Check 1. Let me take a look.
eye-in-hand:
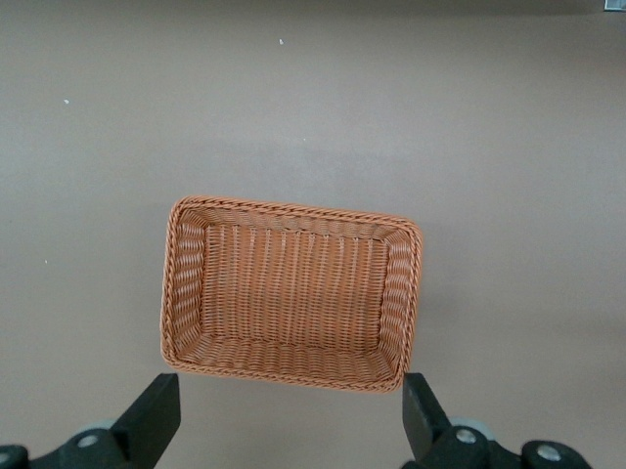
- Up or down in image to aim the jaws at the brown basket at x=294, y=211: up
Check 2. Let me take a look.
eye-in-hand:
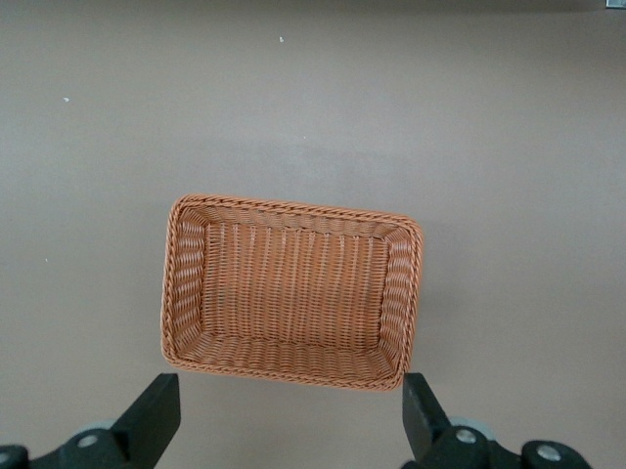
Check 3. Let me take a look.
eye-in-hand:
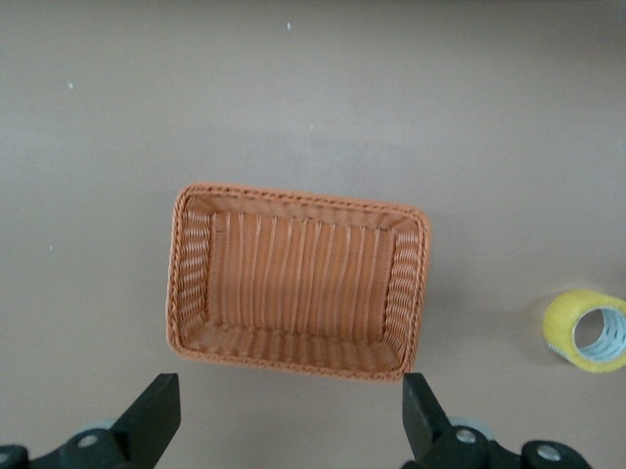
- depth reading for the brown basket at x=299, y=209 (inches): 21
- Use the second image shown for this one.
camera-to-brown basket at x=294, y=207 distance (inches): 19
